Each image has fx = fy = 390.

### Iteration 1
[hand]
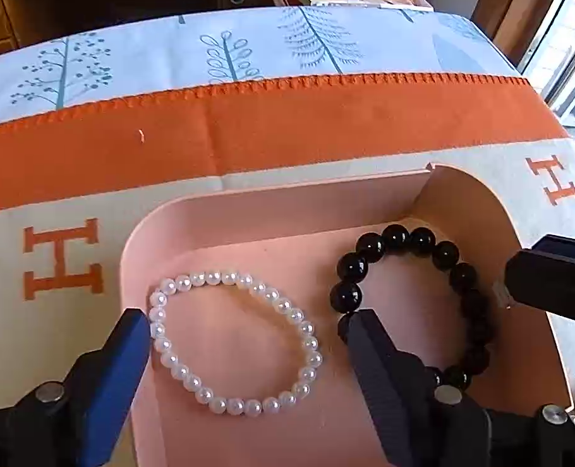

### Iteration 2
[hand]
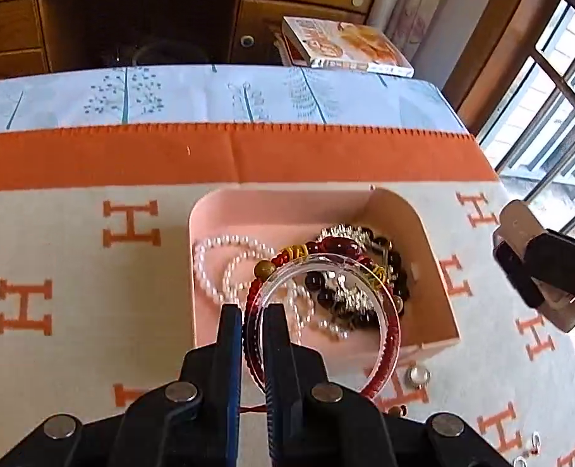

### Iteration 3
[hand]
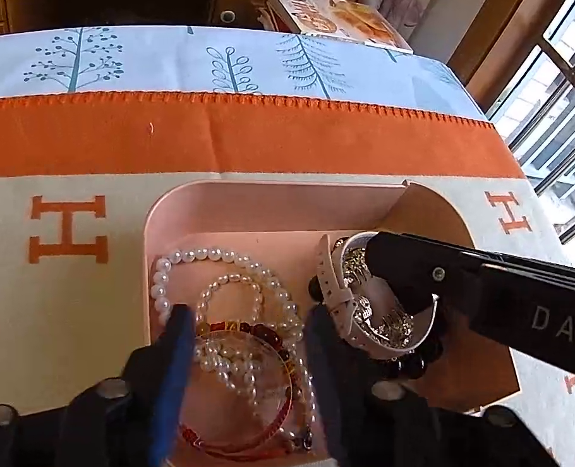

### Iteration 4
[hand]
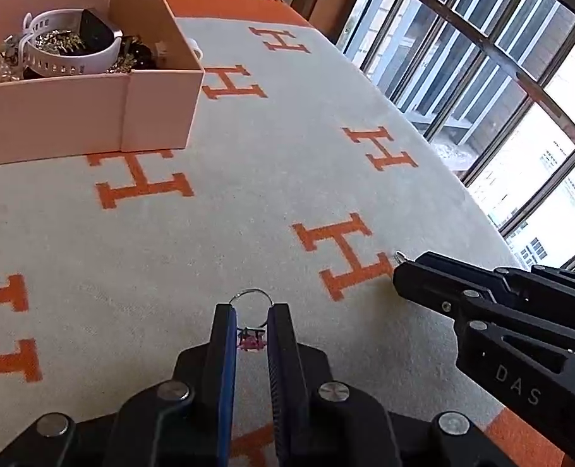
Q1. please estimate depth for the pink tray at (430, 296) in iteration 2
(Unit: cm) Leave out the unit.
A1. 27.9

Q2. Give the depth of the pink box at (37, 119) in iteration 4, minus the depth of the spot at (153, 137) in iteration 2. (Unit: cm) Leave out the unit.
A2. -19.8

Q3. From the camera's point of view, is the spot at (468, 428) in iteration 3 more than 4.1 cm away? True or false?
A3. true

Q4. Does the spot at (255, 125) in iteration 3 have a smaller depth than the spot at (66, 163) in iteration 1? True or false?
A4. false

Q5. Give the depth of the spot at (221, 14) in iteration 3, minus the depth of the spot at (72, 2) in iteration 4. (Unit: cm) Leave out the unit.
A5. 58.7

